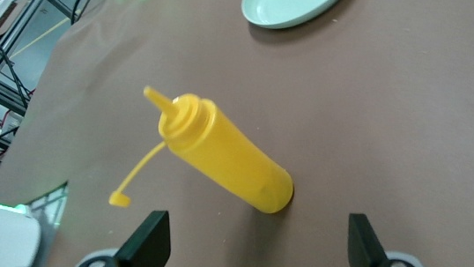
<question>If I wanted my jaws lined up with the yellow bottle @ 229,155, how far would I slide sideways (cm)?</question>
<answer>The left/right gap between the gripper fingers and the yellow bottle @ 229,155 measures 3.1 cm left.</answer>
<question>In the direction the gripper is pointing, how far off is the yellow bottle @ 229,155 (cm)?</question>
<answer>The gripper's remaining advance to be level with the yellow bottle @ 229,155 is 10.7 cm.</answer>
